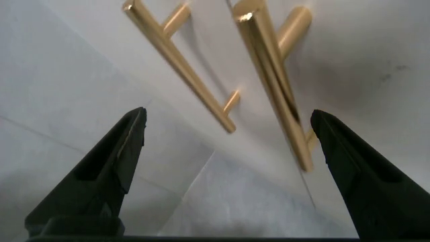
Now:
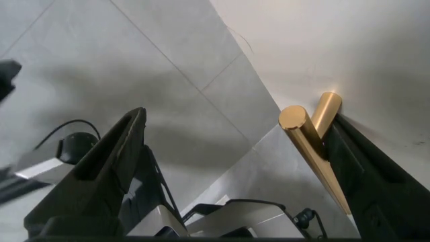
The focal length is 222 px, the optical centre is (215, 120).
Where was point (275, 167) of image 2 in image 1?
[208, 217]
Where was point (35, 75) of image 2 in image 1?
out of view
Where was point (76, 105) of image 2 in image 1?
out of view
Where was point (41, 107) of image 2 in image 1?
out of view
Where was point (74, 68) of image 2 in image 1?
out of view
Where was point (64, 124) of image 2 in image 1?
out of view
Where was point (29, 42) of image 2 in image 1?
out of view
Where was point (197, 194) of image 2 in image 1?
out of view
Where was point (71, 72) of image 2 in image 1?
out of view
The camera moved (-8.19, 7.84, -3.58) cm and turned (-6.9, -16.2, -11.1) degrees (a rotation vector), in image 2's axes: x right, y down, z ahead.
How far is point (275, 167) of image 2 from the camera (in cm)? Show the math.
Match in image 1: (208, 217)
Lens distortion: small
With the camera's turn undone = (208, 217) rotated by (6.9, 16.2, 11.1) degrees = (255, 191)
Disparity in y = 191 − 167 = 24 px
Pixels from centre = 191 − 120 = 71 px
Depth = (focal length × move down − pixels from centre × move ahead) ÷ disparity = (222 × 7.84 − 71 × (-3.58)) ÷ 24 = (1740.48 − (-254.18)) ÷ 24 = 1994.66 ÷ 24 = 83.1 cm
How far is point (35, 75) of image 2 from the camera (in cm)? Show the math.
Match in image 1: out of view, so can't triangulate
Estimated depth ≈ 49.1 cm
